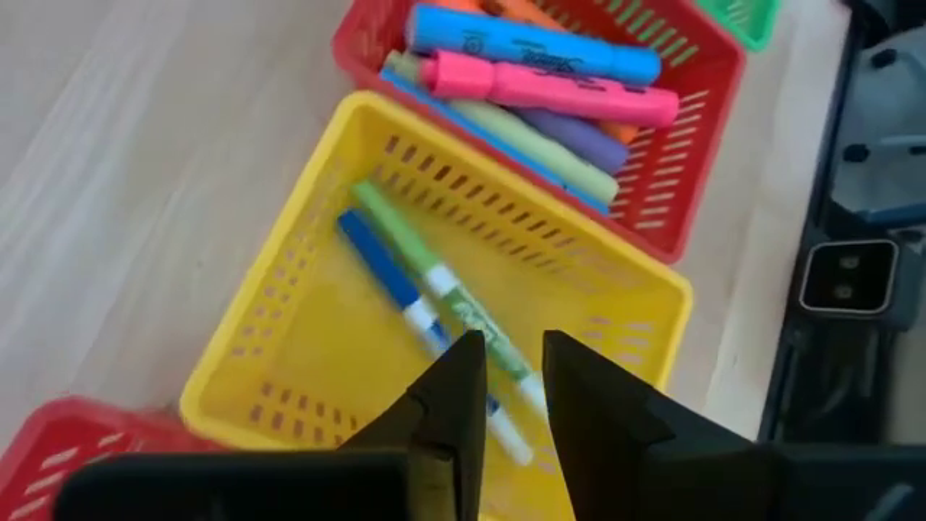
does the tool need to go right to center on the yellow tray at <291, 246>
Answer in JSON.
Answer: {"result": false}
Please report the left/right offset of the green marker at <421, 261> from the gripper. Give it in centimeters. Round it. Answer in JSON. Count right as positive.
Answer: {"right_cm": -3}
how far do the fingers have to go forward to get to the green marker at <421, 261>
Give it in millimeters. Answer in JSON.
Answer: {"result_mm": 73}
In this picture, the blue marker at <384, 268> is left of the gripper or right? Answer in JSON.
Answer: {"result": "left"}
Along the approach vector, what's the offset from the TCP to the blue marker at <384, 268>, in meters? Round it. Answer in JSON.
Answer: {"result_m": 0.08}
